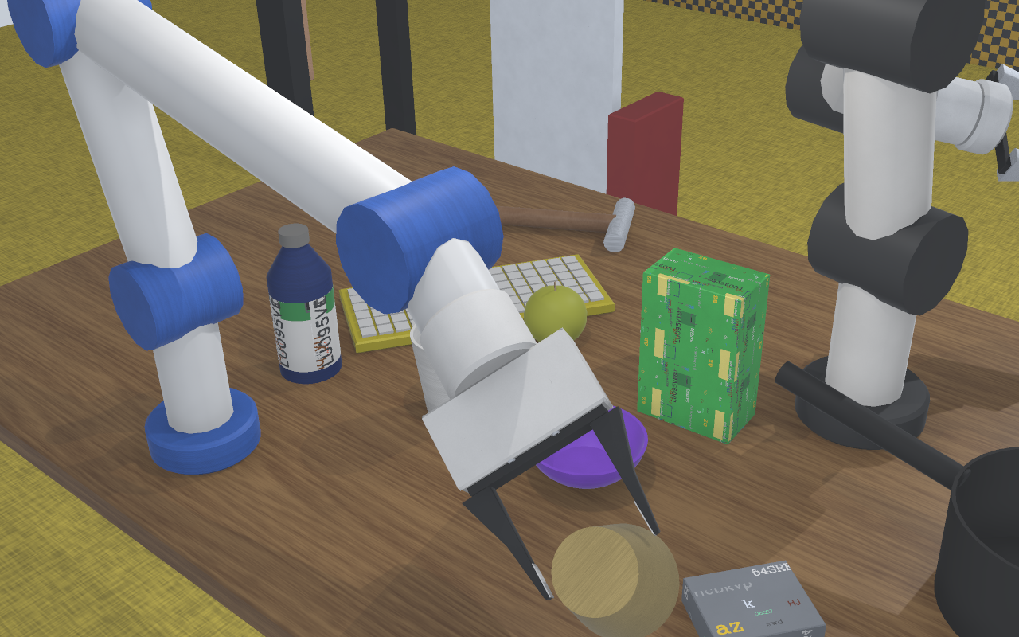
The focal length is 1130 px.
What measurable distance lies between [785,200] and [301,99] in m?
1.637

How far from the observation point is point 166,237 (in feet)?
3.203

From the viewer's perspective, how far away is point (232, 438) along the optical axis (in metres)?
1.058

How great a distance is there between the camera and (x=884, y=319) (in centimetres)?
102.7

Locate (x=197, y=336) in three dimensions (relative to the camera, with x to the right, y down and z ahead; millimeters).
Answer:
(-280, 16, 1015)

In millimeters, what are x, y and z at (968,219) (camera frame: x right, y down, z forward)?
(1296, -280, 3185)

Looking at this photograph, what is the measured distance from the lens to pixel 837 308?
1065mm

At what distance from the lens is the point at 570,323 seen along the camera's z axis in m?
1.211

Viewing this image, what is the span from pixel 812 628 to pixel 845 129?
0.409 metres

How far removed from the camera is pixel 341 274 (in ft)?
4.605

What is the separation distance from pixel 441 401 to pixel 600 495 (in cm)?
19.0

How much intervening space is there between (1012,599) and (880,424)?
17.4cm

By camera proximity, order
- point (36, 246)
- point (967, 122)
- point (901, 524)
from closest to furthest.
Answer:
point (901, 524) → point (967, 122) → point (36, 246)

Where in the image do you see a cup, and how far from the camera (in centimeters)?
[616, 579], 65.4 centimeters

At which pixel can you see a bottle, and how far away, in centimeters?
(303, 310), 114.7 centimeters

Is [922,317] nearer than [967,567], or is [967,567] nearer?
[967,567]

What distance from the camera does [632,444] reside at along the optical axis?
1057 millimetres

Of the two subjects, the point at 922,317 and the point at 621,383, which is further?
the point at 922,317

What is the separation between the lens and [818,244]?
103.0 cm
